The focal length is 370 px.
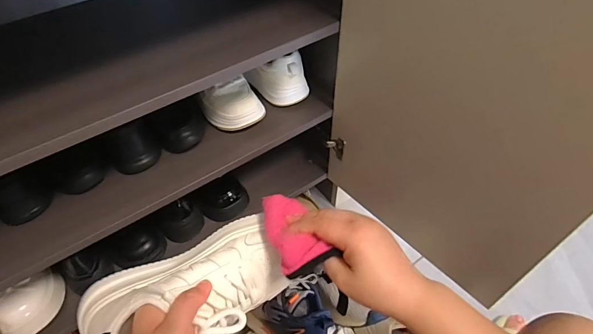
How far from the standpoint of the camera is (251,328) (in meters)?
0.718

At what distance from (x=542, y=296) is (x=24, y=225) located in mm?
1061

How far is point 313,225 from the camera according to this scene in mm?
356

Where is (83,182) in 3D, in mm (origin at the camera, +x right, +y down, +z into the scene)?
(-349, 24, 587)

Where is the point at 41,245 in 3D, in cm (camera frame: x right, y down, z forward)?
(-42.6, 13.1, 59.8)

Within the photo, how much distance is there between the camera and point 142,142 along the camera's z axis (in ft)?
2.048

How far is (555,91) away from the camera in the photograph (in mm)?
412

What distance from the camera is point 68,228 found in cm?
61.1

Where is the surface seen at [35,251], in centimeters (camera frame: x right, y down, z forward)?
(-43.4, 14.0, 59.7)

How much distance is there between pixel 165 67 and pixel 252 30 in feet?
0.580

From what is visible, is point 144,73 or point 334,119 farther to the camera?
point 334,119

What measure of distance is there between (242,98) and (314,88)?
0.556 feet

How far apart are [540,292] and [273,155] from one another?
2.278 ft

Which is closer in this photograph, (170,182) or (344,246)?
(344,246)

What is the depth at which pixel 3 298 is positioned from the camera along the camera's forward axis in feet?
2.060

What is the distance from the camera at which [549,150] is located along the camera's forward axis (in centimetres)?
44.2

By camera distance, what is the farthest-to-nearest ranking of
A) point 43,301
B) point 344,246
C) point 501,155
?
point 43,301 → point 501,155 → point 344,246

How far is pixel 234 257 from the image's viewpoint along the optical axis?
37.4 cm

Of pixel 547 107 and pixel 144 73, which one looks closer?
pixel 547 107

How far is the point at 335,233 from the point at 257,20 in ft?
1.614

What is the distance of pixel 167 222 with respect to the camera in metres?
0.744

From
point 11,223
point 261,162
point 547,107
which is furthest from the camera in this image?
point 261,162

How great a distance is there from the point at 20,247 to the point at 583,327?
764mm
